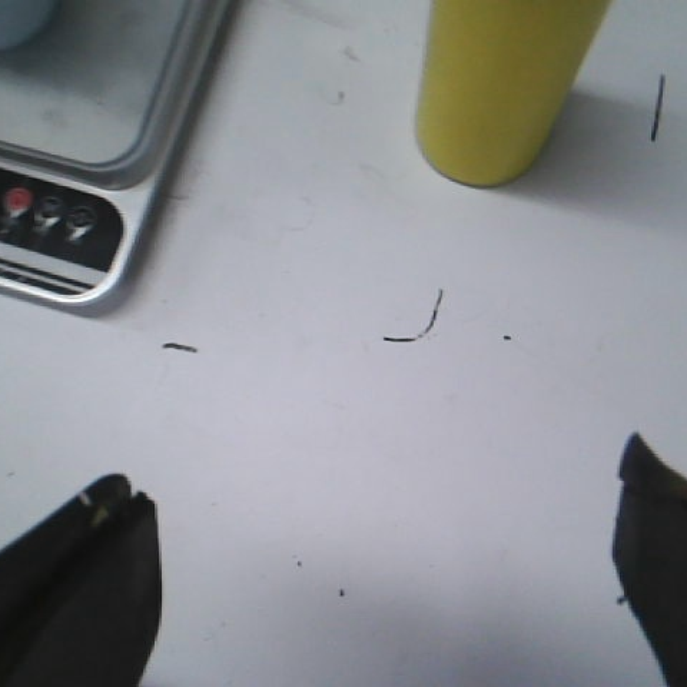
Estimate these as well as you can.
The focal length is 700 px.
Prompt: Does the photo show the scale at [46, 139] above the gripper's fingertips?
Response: yes

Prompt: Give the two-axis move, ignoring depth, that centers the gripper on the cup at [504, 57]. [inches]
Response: 1.7 right and 2.8 up

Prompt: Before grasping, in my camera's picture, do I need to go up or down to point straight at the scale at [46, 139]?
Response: up

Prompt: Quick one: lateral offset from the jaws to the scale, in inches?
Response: 5.6 left

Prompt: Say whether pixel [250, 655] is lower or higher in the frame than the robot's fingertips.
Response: lower

